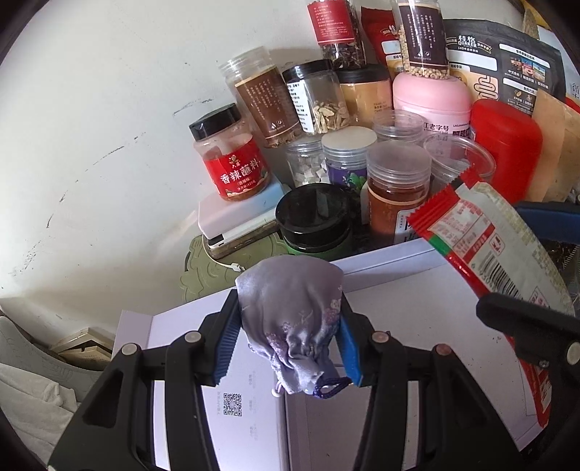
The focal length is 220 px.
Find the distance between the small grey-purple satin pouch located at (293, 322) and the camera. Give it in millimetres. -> 92
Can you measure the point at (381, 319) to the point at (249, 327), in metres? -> 0.148
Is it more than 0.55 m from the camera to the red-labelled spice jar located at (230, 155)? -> no
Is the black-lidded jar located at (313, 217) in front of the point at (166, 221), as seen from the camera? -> yes
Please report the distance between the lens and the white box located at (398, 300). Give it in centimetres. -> 19.5
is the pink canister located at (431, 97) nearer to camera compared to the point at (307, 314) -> no
